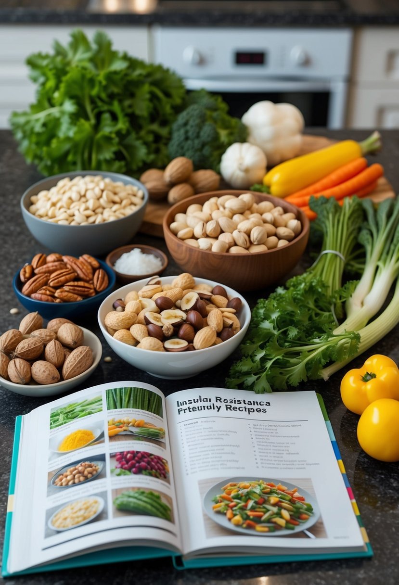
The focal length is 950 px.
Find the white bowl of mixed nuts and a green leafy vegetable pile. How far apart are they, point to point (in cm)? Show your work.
White bowl of mixed nuts: pixel (174, 324), depth ≈ 111.1 cm
Green leafy vegetable pile: pixel (97, 108), depth ≈ 150.2 cm
Difference across the image ≈ 35.3 cm
Depth difference = 150.2 - 111.1 = 39.1 cm
Straight-line distance = sqrt(difference across the image^2 + depth difference^2) = sqrt(35.3^2 + 39.1^2) = 52.7 cm
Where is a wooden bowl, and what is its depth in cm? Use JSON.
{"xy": [236, 263], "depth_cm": 121.8}
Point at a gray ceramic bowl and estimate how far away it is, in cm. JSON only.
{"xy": [83, 233], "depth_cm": 131.3}
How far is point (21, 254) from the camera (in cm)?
138.5
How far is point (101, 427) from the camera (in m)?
1.024
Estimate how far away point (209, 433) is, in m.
1.043
